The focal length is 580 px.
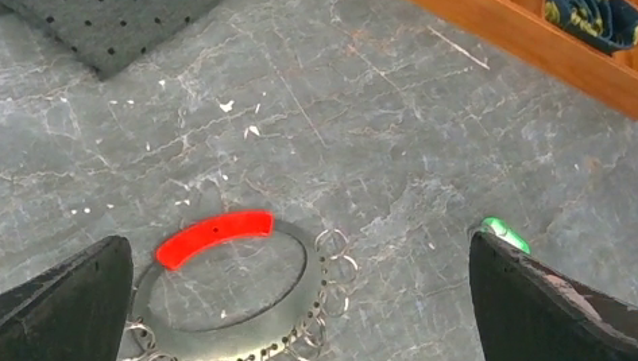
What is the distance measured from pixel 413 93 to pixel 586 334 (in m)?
0.407

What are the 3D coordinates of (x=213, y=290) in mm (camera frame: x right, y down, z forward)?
(-66, 68, 362)

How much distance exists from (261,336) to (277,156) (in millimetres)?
123

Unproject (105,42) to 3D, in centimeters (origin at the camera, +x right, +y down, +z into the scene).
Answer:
(-13.2, -8.5, 35.6)

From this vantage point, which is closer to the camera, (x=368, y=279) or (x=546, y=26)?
(x=368, y=279)

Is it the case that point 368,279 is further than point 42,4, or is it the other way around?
point 368,279

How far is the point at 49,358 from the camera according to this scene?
0.322 ft

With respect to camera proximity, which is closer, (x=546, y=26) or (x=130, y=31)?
(x=130, y=31)

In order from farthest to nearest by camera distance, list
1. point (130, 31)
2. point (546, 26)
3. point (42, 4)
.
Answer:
point (546, 26) → point (130, 31) → point (42, 4)

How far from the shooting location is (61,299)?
10.3 cm

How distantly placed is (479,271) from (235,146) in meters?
0.280

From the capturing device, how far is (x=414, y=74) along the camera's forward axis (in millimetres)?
487

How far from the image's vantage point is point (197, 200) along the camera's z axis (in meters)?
0.375

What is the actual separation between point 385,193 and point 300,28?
0.470 ft

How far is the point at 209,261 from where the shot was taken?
36.6 cm

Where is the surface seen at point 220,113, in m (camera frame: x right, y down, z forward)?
(-0.068, -0.046, 0.401)

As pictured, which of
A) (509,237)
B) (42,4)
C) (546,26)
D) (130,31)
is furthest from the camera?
(546,26)

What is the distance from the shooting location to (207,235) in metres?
0.366

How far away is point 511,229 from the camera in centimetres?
48.1

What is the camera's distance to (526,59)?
550 millimetres

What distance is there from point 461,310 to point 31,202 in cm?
30.3

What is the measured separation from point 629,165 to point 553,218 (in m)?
0.130

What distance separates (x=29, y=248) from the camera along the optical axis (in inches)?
12.76
